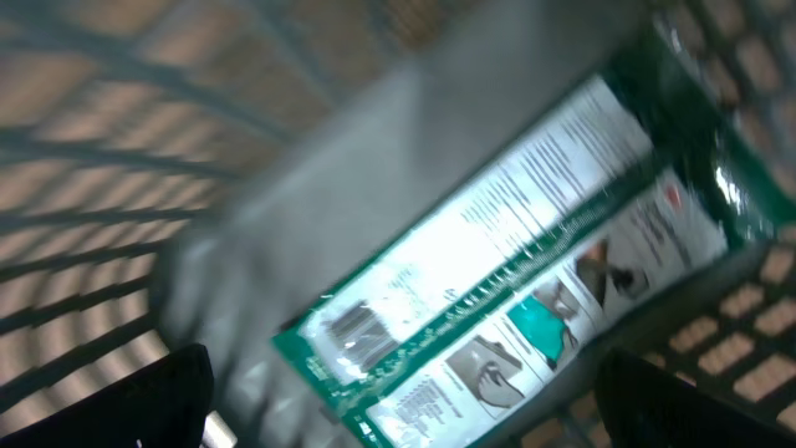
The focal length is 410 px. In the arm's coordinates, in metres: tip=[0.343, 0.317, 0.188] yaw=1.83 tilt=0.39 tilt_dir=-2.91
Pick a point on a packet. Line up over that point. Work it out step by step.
Packet: at (628, 191)
Going straight down, the gripper lands at: (396, 261)
Gap right in the image ≈ 0.141 m
Gap up in the image ≈ 0.044 m
Image right, in the arm's axes = (cos(yaw), sin(yaw)) = (cos(1.83), sin(1.83)) = (-0.256, 0.967)
Image up, in the arm's axes = (-sin(yaw), cos(yaw)) = (-0.967, -0.256)
Move = gap right · image right + gap up · image up = 0.141 · (-0.256, 0.967) + 0.044 · (-0.967, -0.256) = (-0.079, 0.125) m
Target = tip + move = (0.343, 0.317) + (-0.079, 0.125) = (0.264, 0.442) m
Length of the move = √((-0.079)² + 0.125²) = 0.148 m
Lined up to begin with (within 0.02 m)? 0.148 ≥ 0.02, so no
